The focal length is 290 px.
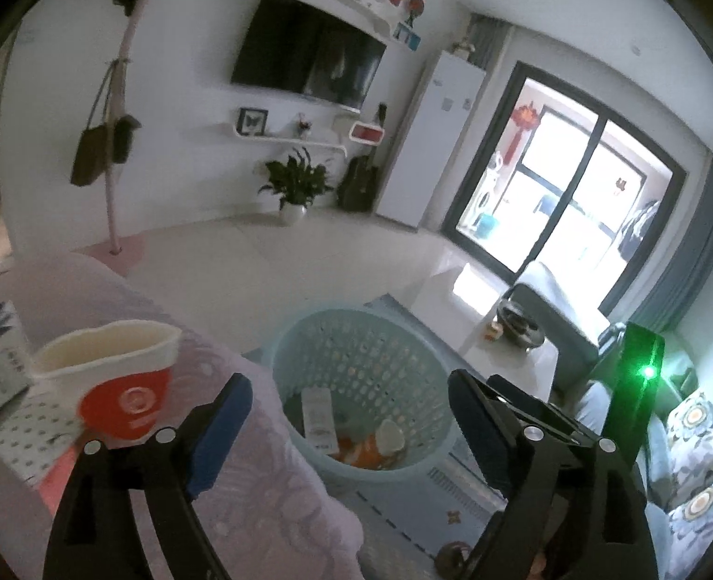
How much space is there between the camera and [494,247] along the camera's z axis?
2.855 m

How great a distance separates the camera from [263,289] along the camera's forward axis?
4.387 ft

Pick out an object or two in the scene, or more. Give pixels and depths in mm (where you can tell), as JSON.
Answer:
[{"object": "pink lace-covered table", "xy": [267, 496]}, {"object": "pale teal perforated basket", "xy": [305, 337], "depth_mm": 396}, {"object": "sofa", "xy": [684, 440]}, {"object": "blue-white packet", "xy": [0, 355]}, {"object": "dotted box", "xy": [28, 430]}, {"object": "crushed orange-and-white paper cup", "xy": [389, 436], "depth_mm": 390}]

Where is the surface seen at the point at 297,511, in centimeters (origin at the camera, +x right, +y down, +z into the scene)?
(-3.4, 12.9, 13.0)

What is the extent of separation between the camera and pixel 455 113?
1.993 metres

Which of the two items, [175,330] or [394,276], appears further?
[394,276]

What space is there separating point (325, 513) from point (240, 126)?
177.2 cm

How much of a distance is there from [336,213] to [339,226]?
0.222 metres

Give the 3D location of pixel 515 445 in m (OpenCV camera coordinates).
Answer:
(0.045, 0.043, 0.063)

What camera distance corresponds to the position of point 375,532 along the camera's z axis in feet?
1.237

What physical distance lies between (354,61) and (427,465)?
215.6 centimetres

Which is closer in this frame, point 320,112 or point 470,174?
point 320,112

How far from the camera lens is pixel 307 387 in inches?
19.05

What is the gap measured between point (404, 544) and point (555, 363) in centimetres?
101.1

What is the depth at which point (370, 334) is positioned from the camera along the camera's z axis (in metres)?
0.443

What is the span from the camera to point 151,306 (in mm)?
198

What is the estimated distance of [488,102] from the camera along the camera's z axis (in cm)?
209.5
